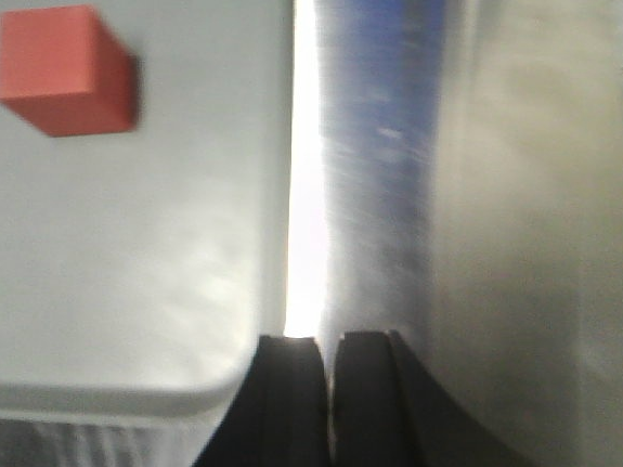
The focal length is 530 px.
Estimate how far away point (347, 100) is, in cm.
22.7
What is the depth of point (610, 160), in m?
0.22
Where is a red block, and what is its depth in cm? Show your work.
Location: (63, 69)
Opposite edges: (59, 8), (68, 134)
Size in the image = sqrt((68 - 59)^2 + (134 - 8)^2) = 126 px
True size: about 4.8 cm
Distance from the camera = focal length * true size / size in the image = 530 * 4.8 / 126 = 20.2 cm
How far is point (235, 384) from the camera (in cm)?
20.4
